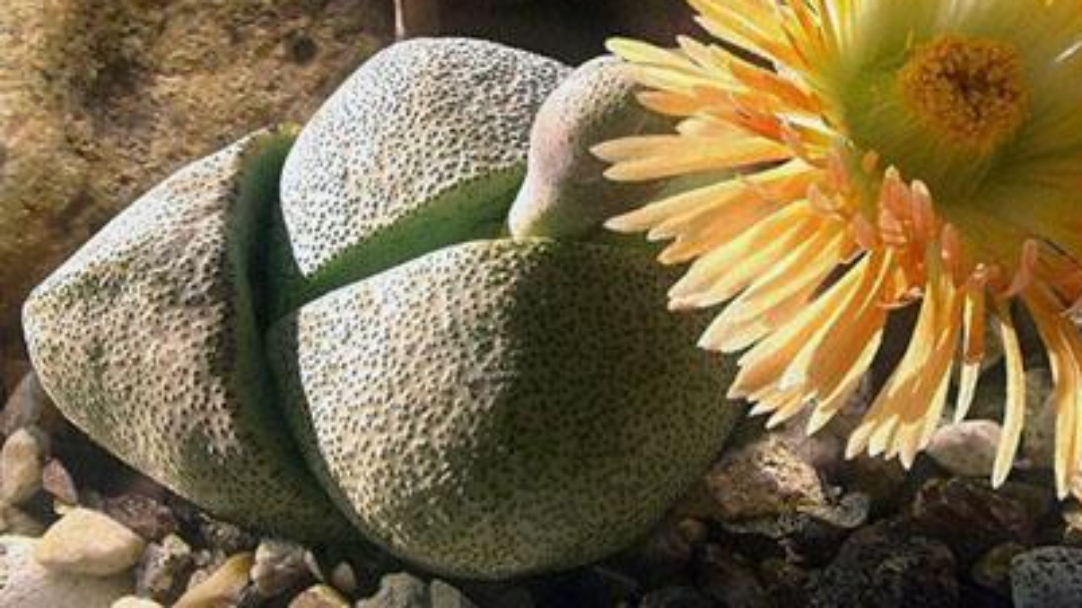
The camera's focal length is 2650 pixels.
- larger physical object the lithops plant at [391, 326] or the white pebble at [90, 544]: The lithops plant.
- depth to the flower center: 24 cm.
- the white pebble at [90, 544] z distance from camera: 28 cm.
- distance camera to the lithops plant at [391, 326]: 25 cm.
